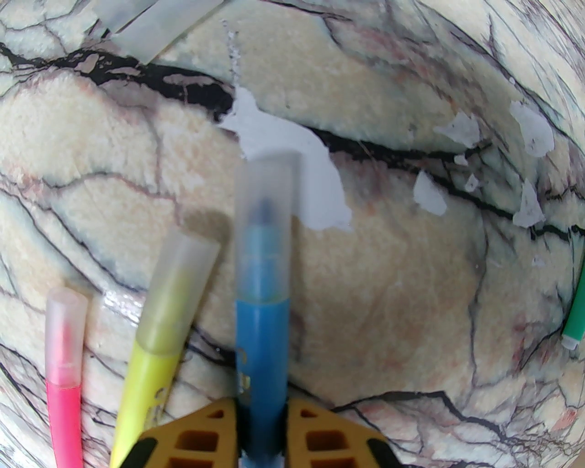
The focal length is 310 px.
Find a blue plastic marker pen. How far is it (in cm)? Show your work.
Location: (263, 181)
Endpoints: (236, 313), (289, 313)
Size in the image = 289 − 236 = 53 px
True size ≈ 1.4 cm
Distance = focal length × true size ÷ size in the image = 310 × 1.4 ÷ 53 = 8.2 cm
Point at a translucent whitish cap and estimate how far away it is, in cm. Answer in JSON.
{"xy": [66, 312], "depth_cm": 8.4}
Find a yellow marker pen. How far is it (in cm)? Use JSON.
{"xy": [188, 257], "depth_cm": 8.2}
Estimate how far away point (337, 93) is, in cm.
8.5
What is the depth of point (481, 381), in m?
0.093
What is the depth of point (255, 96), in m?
0.086
